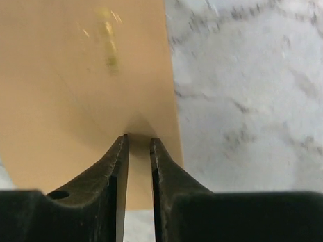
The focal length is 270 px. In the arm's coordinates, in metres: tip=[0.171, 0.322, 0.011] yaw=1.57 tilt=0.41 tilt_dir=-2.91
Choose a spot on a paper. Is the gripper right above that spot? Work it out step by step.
Paper: at (54, 44)
Spot straight below the gripper: (142, 143)
Gap right in the picture ~ -0.038 m
Gap up in the picture ~ 0.055 m
Picture right, in the arm's axes = (cos(yaw), sin(yaw)) = (cos(1.57), sin(1.57)) = (0.001, 1.000)
Picture up, in the arm's axes = (-sin(yaw), cos(yaw)) = (-1.000, 0.001)
Move = gap right * picture right + gap up * picture up = -0.038 * (0.001, 1.000) + 0.055 * (-1.000, 0.001) = (-0.055, -0.038) m
New position = tip + move = (0.171, 0.322) + (-0.055, -0.038) = (0.116, 0.284) m
Distance to move = sqrt((-0.055)**2 + (-0.038)**2) = 0.067 m
Lined up (within 0.02 m)? 0.067 >= 0.02, so no
